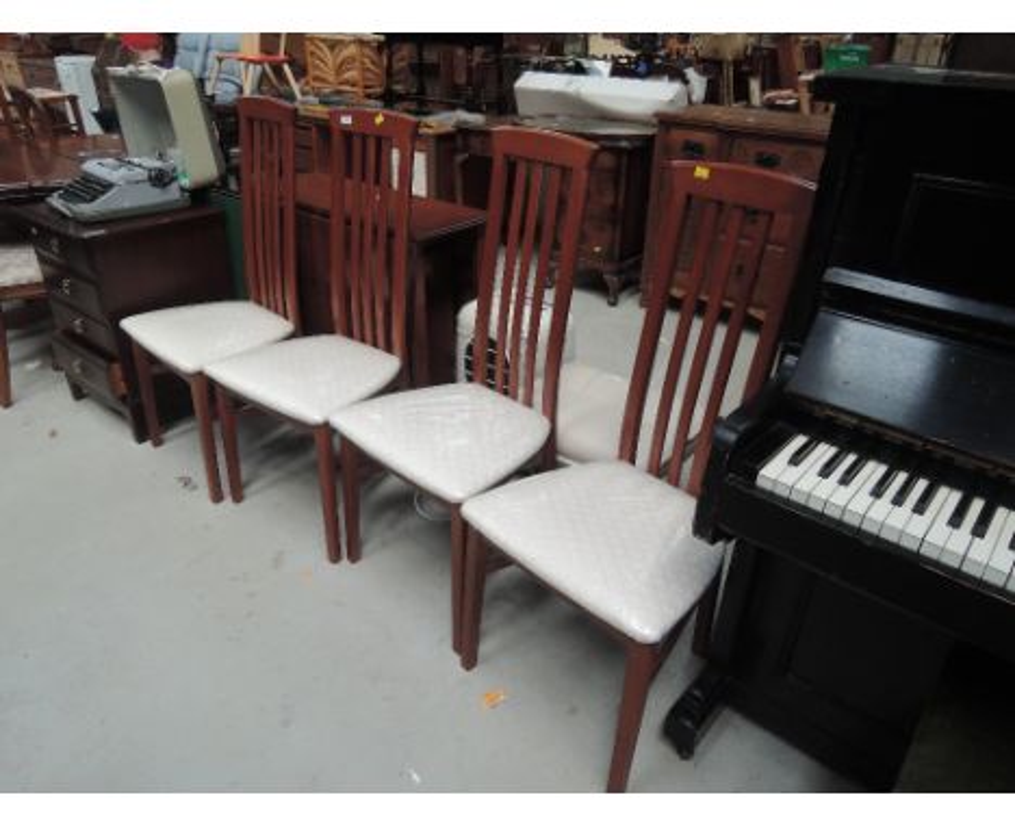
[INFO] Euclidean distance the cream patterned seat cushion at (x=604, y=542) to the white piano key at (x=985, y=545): 0.55 m.
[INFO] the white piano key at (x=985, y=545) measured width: 0.03 m.
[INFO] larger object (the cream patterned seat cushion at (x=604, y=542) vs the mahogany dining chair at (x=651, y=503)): The mahogany dining chair.
